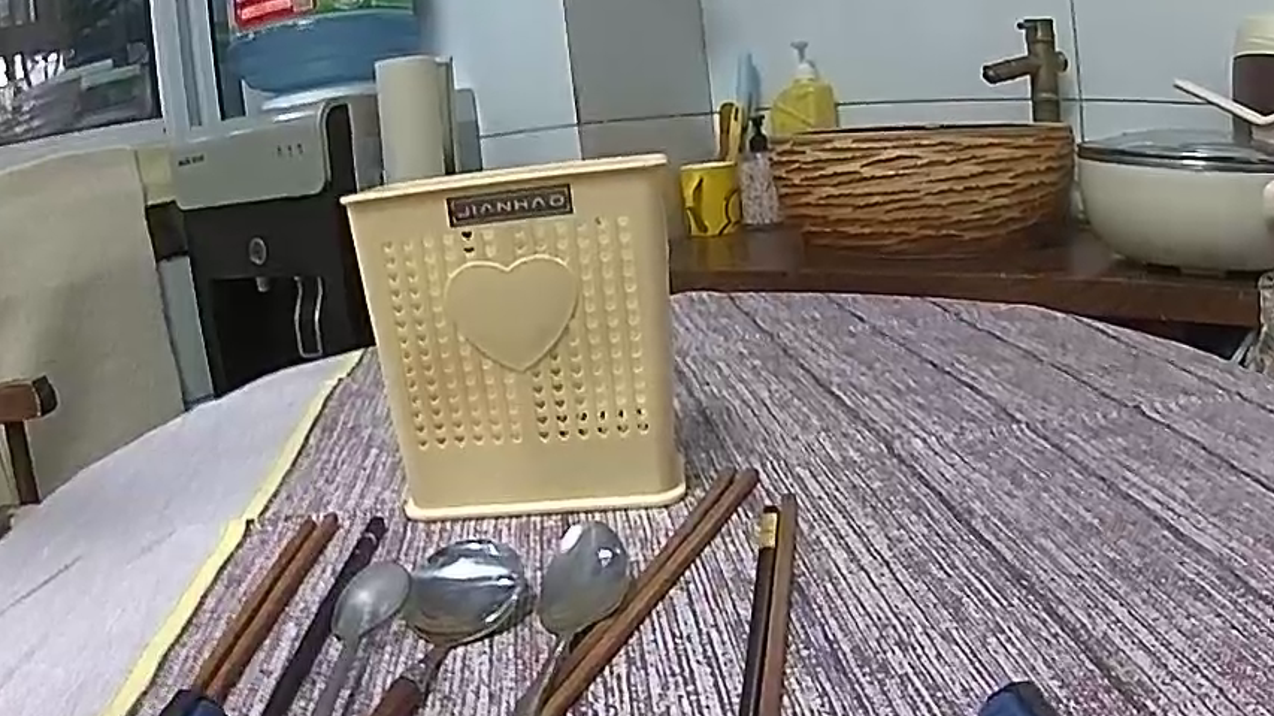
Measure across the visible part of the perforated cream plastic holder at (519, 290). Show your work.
Actual span ~ 13.0 cm
Opposite edges: (380, 359), (670, 328)
Span in pixels = sqrt((670 - 380)**2 + (359 - 328)**2) = 292 px
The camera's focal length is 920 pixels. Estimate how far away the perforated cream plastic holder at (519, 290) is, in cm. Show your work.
Depth = focal length * actual span / span in pixels = 920 * 13.0 / 292 = 41.0 cm
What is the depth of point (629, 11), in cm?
119.8
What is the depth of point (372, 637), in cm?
33.0
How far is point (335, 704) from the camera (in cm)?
28.8
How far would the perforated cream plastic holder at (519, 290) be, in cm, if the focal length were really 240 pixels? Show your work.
Depth = focal length * actual span / span in pixels = 240 * 13.0 / 292 = 10.7 cm
